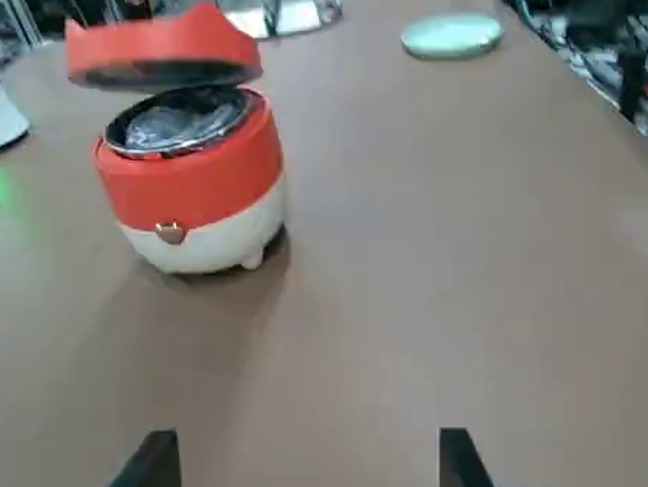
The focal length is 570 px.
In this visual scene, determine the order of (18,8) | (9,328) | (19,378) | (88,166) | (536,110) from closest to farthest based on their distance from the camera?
(19,378), (9,328), (536,110), (88,166), (18,8)

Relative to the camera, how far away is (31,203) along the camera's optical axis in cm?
81.2

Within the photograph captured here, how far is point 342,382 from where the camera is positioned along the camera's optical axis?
46.4 cm

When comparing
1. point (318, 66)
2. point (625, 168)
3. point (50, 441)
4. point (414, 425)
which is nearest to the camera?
point (414, 425)

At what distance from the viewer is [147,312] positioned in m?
0.576

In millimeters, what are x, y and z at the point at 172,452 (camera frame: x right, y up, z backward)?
(-37, -52, -141)

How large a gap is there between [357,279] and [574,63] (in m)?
0.626

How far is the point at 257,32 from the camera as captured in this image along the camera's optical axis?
132.2 centimetres

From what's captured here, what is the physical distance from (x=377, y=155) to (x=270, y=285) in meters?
0.277

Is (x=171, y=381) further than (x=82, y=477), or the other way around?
(x=171, y=381)

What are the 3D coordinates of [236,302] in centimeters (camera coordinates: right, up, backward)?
(-8.7, -5.9, -56.6)

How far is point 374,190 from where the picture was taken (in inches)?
27.33

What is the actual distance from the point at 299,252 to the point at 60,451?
290 mm

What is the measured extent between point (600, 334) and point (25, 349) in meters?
0.534

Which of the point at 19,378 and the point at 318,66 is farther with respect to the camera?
the point at 318,66

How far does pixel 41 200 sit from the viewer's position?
0.815 m

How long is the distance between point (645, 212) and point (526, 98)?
0.321 metres

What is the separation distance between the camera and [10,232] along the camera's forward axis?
755 mm

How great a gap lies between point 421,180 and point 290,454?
392mm

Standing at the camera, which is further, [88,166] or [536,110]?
[88,166]

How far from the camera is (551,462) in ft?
1.239

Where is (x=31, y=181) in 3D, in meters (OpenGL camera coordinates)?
(-0.445, 0.094, -0.870)

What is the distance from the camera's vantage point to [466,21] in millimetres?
1108
